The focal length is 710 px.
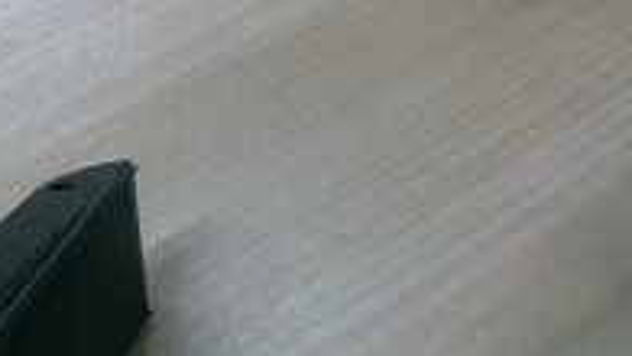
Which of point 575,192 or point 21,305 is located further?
point 575,192

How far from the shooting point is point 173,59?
0.127 metres

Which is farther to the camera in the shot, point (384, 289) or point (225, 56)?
point (225, 56)

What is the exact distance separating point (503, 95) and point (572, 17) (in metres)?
0.023

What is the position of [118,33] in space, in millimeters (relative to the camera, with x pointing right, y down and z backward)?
(-36, -26, -130)

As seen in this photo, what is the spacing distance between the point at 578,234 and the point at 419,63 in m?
0.040

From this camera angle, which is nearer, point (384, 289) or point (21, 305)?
point (21, 305)

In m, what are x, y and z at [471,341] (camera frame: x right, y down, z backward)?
(0.023, 0.024, -0.102)

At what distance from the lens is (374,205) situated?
11.2 centimetres

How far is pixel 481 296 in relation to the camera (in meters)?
0.105

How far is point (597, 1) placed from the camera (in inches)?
5.08

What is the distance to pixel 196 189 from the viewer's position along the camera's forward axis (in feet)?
0.378

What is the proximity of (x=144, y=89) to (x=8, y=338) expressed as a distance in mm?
68

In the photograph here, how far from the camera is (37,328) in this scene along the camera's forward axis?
0.223ft

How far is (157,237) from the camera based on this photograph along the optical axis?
112 millimetres

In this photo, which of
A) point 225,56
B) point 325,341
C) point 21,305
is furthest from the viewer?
point 225,56

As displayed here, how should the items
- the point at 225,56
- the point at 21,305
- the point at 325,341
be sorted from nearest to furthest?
1. the point at 21,305
2. the point at 325,341
3. the point at 225,56

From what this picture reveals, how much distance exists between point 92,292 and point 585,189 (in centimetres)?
7.7

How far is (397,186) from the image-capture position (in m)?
0.114

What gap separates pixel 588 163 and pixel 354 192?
3.9cm

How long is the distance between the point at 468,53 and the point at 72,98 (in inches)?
2.75

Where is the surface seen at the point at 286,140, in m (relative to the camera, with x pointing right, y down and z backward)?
(-0.005, -0.006, -0.119)

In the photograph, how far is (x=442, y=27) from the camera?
5.04 inches
